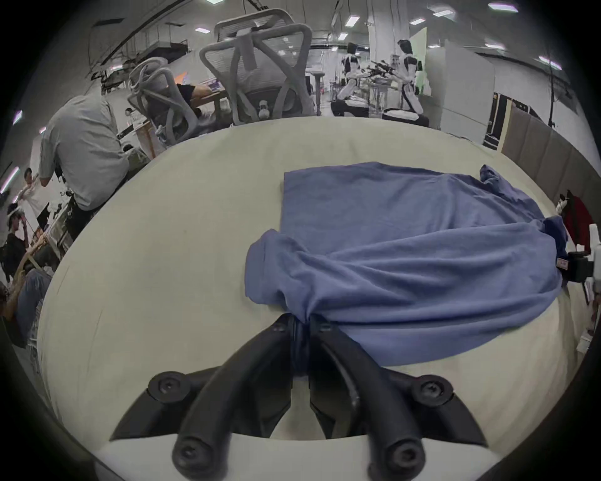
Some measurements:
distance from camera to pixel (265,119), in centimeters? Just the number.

78.1

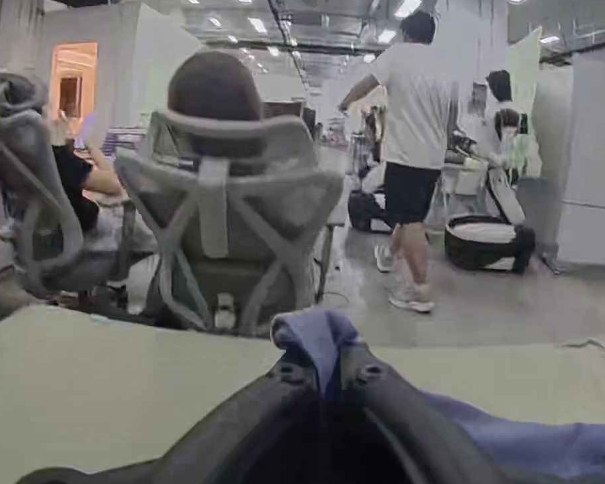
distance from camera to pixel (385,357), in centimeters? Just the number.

87.0

